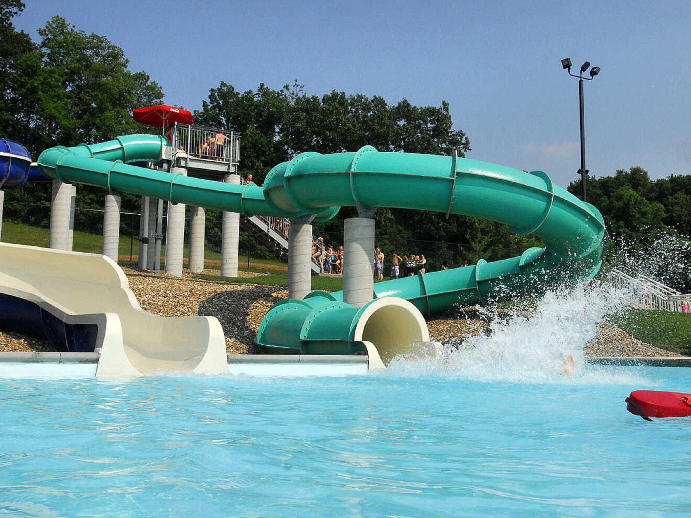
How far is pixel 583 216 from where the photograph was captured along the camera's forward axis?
12053 millimetres

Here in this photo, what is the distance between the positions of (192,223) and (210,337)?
1342 centimetres

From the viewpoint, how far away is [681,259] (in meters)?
41.7

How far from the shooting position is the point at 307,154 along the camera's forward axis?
12.3m

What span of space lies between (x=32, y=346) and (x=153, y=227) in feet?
35.2

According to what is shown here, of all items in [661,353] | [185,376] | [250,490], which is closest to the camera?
[250,490]

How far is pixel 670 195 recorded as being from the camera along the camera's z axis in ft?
171

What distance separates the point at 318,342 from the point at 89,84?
3328 cm

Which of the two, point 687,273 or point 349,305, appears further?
point 687,273

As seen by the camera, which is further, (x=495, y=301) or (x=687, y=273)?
(x=687, y=273)

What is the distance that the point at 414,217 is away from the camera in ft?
127

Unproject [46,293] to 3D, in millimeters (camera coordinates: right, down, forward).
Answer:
(-5389, 624, 12049)

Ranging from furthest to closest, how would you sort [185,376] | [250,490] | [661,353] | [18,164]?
[18,164]
[661,353]
[185,376]
[250,490]

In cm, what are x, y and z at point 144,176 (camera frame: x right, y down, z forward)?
(-486, -199, 1608)

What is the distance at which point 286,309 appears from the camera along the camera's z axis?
1217 cm

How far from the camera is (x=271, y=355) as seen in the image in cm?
941

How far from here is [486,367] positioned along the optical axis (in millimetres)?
9339

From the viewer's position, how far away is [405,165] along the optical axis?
10.9 meters

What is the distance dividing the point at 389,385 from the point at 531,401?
184 centimetres

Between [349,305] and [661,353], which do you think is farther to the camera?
[661,353]

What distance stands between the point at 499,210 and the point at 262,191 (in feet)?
21.7

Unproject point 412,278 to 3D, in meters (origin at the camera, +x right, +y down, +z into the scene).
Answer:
(1.61, 0.48, 15.84)

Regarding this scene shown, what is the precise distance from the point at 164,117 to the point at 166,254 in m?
5.19
